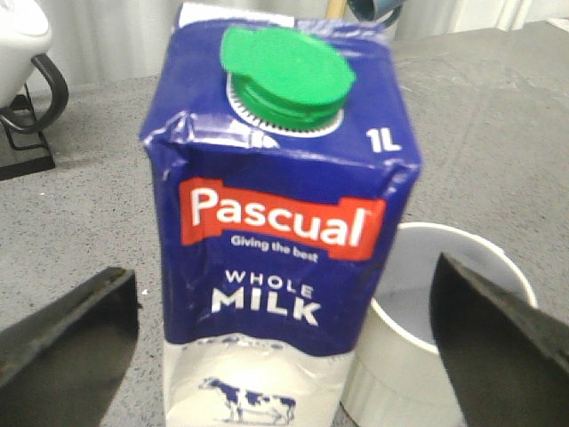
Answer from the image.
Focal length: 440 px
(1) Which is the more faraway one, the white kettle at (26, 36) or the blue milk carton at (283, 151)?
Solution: white kettle
